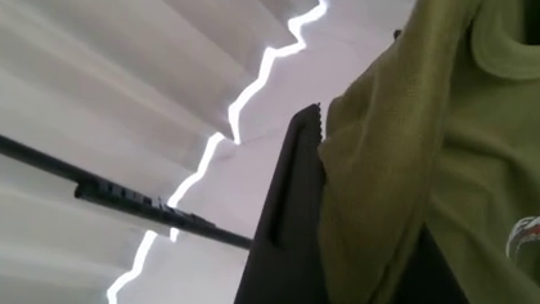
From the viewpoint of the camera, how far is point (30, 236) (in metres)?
1.29

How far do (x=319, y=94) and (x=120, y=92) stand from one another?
634 mm

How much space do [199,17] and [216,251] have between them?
0.77 m

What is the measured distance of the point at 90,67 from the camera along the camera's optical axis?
1.20m

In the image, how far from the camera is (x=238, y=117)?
1.57 m

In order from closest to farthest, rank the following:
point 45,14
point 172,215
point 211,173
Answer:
1. point 172,215
2. point 45,14
3. point 211,173

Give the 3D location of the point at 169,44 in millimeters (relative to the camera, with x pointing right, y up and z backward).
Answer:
(-317, 341, -1313)

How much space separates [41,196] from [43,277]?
309mm

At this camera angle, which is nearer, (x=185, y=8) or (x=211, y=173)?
(x=185, y=8)

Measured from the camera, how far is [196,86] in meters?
1.44

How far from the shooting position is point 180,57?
136.0 cm

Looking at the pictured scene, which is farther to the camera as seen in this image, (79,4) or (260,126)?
(260,126)

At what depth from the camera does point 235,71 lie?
4.972 ft

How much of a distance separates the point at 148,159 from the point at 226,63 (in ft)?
1.41

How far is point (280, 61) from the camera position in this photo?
5.117 feet

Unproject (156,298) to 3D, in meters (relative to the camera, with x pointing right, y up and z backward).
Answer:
(-0.387, -0.498, -1.469)

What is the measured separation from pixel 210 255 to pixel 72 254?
17.76 inches

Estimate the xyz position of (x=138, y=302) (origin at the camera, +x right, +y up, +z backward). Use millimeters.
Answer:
(-461, -525, -1511)

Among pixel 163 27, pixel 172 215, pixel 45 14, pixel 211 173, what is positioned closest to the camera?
pixel 172 215

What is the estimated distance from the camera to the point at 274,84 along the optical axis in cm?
153.3

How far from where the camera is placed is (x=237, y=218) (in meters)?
1.40

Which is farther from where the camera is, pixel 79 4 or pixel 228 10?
pixel 228 10

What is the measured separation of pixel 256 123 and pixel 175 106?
0.29m
